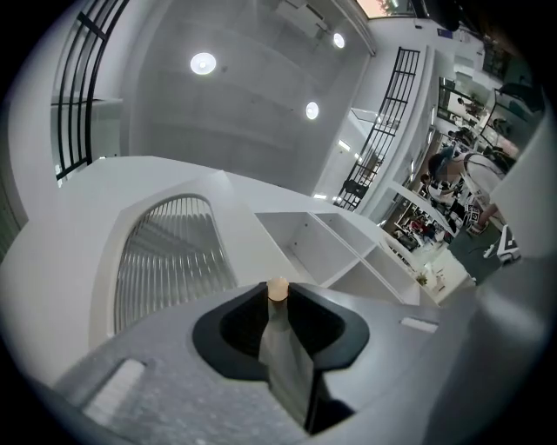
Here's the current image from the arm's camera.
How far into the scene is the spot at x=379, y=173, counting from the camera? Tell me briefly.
3.26 m or so.
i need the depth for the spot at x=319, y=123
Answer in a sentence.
It's 4.35 m away.
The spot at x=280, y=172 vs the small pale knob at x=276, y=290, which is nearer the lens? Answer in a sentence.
The small pale knob at x=276, y=290 is closest.
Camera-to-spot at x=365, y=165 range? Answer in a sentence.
It's about 3.80 m away.
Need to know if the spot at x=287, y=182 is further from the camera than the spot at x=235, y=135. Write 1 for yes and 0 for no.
1
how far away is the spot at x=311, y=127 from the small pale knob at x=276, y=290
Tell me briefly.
Estimated: 5.75 m.
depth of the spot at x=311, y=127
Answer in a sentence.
The spot at x=311, y=127 sits about 4.35 m away.
